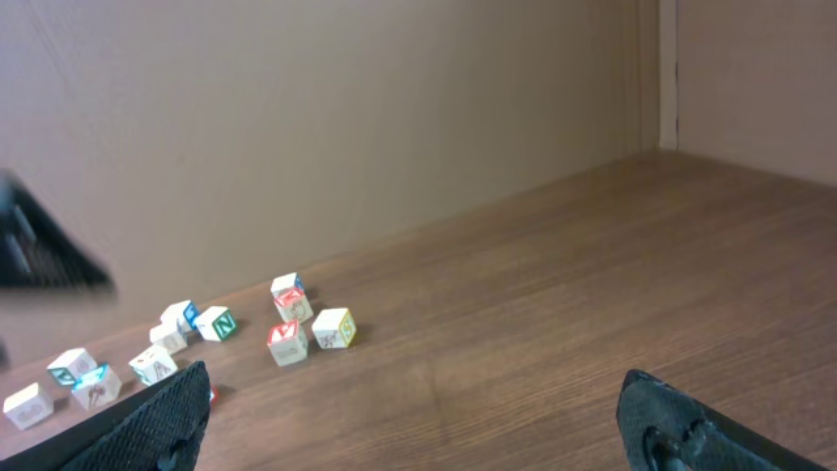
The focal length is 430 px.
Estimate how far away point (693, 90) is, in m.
0.62
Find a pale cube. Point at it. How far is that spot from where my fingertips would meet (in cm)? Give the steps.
Where the fingertips would meet: pixel (413, 390), depth ≈ 9.5 cm
Pale cube: pixel (332, 327), depth ≈ 42.3 cm
Forward = object depth - fingertip depth = 42.3 - 9.5 = 32.8 cm
Right of the fingertips ≈ -8.1 cm
Down from the fingertips ≈ 5.8 cm
Distance = √(forward² + right² + down²) = √(32.8² + (-8.1)² + 5.8²) = 34.3 cm
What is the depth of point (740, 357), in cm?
30.2
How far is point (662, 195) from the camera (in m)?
0.54
